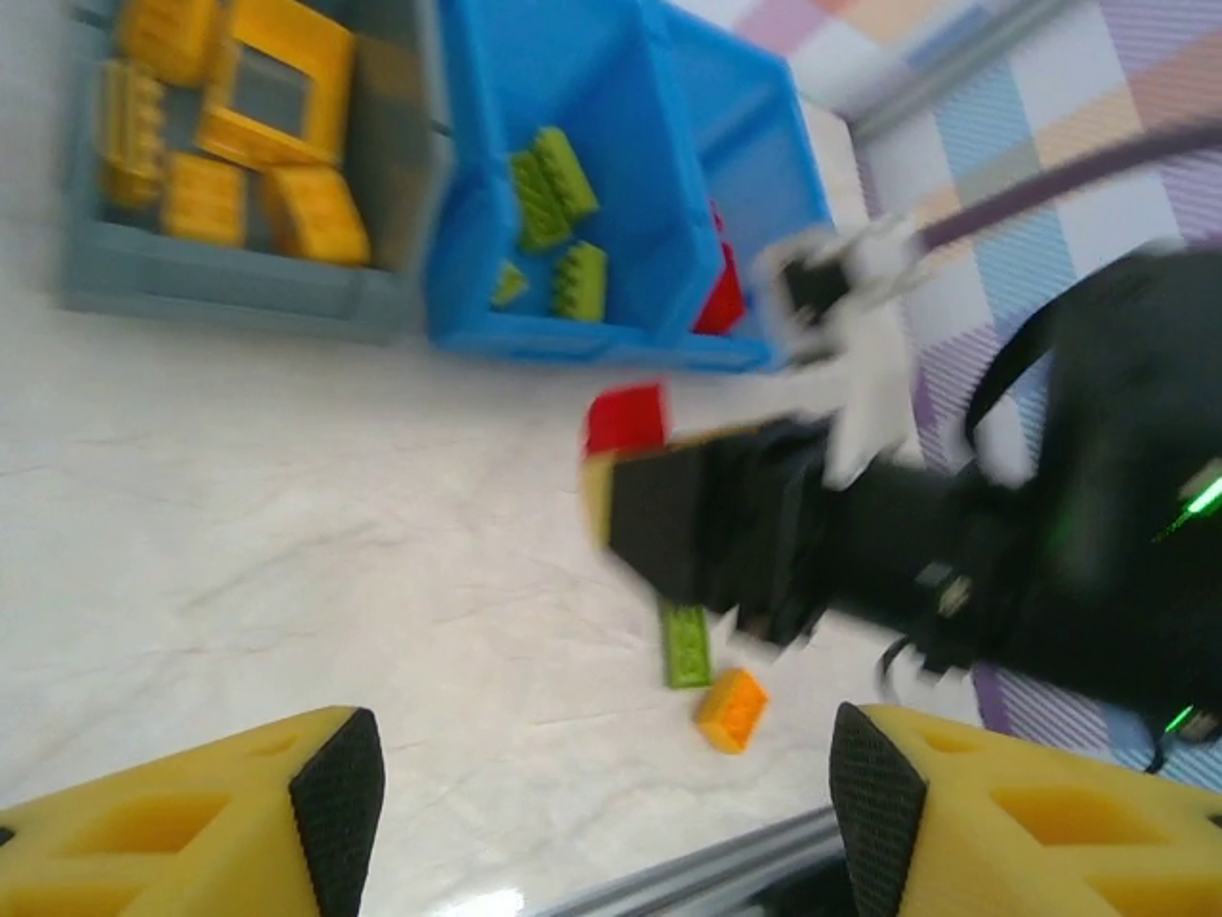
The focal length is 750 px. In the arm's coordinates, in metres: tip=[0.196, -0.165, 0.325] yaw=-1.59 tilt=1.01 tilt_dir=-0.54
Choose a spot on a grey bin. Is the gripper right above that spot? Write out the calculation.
Grey bin: at (125, 268)
Where the gripper would land: (161, 749)
Error right in the image ~ -0.057 m
Error up in the image ~ 0.190 m
Image right, in the arm's axes = (cos(yaw), sin(yaw)) = (cos(-1.59), sin(-1.59)) = (-0.019, -1.000)
Image up, in the arm's axes = (-sin(yaw), cos(yaw)) = (1.000, -0.019)
Move = error right * image right + error up * image up = -0.057 * (-0.019, -1.000) + 0.190 * (1.000, -0.019) = (0.191, 0.053) m
Goal = tip + move = (0.196, -0.165) + (0.191, 0.053) = (0.387, -0.112) m
Length of the move = sqrt(0.191**2 + 0.053**2) = 0.198 m
Lined up (within 0.02 m)? 0.198 >= 0.02, so no
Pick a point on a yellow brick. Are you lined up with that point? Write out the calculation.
Yellow brick: at (205, 195)
Where the gripper would land: (161, 749)
Error right in the image ~ -0.031 m (measured parallel to the ground, though from here the point appears right of the landing spot)
Error up in the image ~ 0.260 m
Image right, in the arm's axes = (cos(yaw), sin(yaw)) = (cos(-1.59), sin(-1.59)) = (-0.019, -1.000)
Image up, in the arm's axes = (-sin(yaw), cos(yaw)) = (1.000, -0.019)
Move = error right * image right + error up * image up = -0.031 * (-0.019, -1.000) + 0.260 * (1.000, -0.019) = (0.261, 0.026) m
Goal = tip + move = (0.196, -0.165) + (0.261, 0.026) = (0.457, -0.139) m
Length of the move = sqrt(0.261**2 + 0.026**2) = 0.262 m
Lined up (within 0.02 m)? 0.262 >= 0.02, so no
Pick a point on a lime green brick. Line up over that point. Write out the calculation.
Lime green brick: at (583, 266)
Where the gripper would land: (161, 749)
Error right in the image ~ 0.192 m
Error up in the image ~ 0.303 m
Image right, in the arm's axes = (cos(yaw), sin(yaw)) = (cos(-1.59), sin(-1.59)) = (-0.019, -1.000)
Image up, in the arm's axes = (-sin(yaw), cos(yaw)) = (1.000, -0.019)
Move = error right * image right + error up * image up = 0.192 * (-0.019, -1.000) + 0.303 * (1.000, -0.019) = (0.299, -0.198) m
Goal = tip + move = (0.196, -0.165) + (0.299, -0.198) = (0.495, -0.363) m
Length of the move = sqrt(0.299**2 + (-0.198)**2) = 0.359 m
Already lined up (within 0.02 m)? 0.359 >= 0.02, so no
